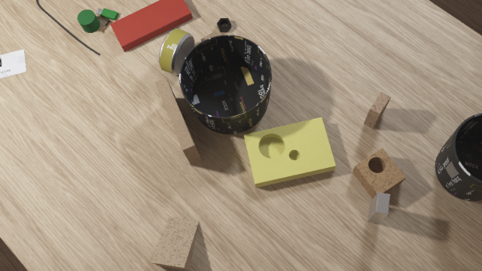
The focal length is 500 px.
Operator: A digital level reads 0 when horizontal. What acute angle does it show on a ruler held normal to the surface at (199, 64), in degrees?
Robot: approx. 5 degrees
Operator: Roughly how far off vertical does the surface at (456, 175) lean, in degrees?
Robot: approx. 2 degrees
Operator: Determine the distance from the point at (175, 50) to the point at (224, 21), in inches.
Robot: approx. 6 inches
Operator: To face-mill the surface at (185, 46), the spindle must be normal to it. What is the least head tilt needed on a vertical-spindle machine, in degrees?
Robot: approx. 89 degrees
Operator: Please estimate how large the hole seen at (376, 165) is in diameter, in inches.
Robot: approx. 1 inch
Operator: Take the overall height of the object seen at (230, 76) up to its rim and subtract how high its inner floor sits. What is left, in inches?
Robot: approx. 4 inches
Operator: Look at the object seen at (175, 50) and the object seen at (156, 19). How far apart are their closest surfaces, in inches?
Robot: approx. 2 inches
